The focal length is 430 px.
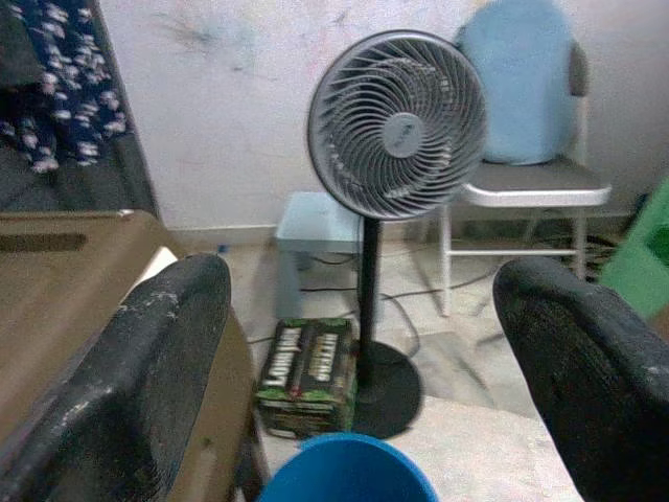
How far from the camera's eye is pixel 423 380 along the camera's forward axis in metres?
1.019

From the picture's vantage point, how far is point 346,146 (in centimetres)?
59.1

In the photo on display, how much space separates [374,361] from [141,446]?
101.9 cm

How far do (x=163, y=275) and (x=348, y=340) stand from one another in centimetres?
87.1

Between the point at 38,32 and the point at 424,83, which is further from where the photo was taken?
the point at 38,32

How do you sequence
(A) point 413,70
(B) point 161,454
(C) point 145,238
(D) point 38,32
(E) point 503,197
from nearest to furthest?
(B) point 161,454 < (C) point 145,238 < (A) point 413,70 < (D) point 38,32 < (E) point 503,197

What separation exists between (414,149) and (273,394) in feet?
1.796

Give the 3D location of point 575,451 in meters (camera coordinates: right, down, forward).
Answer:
(0.041, 0.035, 0.073)

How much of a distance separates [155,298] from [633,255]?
122.7 cm

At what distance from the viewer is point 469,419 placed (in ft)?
3.057

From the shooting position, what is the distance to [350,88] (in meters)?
0.557

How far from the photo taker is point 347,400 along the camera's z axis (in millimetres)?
879

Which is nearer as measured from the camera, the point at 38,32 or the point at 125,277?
the point at 125,277

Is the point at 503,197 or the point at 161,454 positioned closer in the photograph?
the point at 161,454

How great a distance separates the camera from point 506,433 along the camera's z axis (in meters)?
0.902

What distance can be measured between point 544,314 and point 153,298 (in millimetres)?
70

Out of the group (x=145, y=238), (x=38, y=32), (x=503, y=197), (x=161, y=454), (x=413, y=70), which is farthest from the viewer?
(x=503, y=197)

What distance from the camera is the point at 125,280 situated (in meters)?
0.291

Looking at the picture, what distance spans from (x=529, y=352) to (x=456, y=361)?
1042 mm

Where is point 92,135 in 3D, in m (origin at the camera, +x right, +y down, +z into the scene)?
(-0.489, -0.231, 0.848)

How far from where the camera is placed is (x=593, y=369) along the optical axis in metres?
0.065

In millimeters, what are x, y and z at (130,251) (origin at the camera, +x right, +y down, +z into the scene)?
(-149, 1, 306)

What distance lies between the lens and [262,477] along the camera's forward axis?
0.642 m
